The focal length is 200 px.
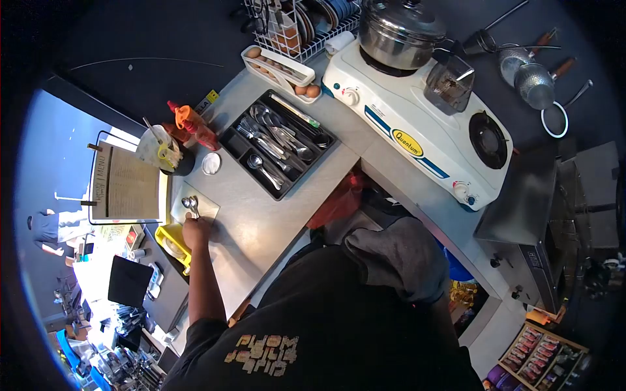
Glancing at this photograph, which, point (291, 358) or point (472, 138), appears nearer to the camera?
point (291, 358)

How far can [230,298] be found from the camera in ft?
1.85

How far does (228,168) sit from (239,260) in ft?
0.98

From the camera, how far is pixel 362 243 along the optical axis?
338 mm

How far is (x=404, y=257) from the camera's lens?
10.98 inches

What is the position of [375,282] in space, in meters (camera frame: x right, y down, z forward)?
(0.072, 0.115, 0.277)

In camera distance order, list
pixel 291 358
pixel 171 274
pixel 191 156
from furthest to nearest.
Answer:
pixel 191 156, pixel 171 274, pixel 291 358

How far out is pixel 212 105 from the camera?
0.60 m

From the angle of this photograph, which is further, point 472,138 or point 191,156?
point 191,156

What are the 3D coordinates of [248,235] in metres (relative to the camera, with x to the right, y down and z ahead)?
(-0.245, 0.096, 0.594)

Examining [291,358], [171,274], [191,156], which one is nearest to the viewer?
[291,358]

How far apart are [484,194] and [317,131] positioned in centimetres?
57.9

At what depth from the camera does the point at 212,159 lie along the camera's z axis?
0.59 metres

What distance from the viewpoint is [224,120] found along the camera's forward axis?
0.61 metres

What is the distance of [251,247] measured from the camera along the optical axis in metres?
0.59

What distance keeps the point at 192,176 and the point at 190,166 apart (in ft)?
0.13

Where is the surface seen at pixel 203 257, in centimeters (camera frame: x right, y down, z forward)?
(-31.8, 13.8, 43.5)

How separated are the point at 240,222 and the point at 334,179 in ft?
1.07

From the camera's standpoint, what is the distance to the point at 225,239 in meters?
0.59

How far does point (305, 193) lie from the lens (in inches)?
23.66

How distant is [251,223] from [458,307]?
1.61m

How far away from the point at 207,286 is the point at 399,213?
1346mm

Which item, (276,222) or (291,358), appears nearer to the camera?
(291,358)
